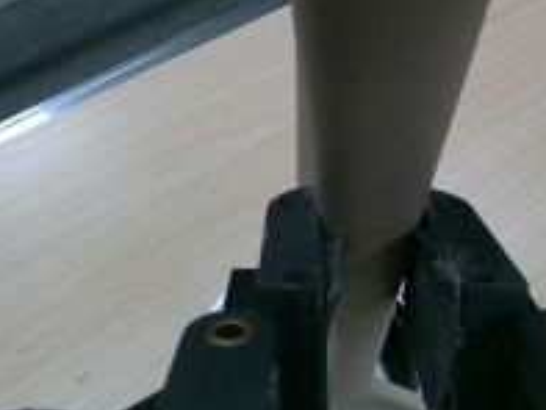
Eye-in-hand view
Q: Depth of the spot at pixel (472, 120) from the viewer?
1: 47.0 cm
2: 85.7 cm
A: 1
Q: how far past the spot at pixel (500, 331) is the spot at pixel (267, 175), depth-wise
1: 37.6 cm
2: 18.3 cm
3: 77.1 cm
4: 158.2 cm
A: 1
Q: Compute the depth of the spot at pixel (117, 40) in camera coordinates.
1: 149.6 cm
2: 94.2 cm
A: 1
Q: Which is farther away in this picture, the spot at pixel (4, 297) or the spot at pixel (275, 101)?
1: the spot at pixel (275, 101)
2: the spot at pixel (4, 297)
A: 1
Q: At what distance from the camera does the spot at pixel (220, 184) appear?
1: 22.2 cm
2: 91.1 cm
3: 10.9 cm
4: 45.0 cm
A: 4
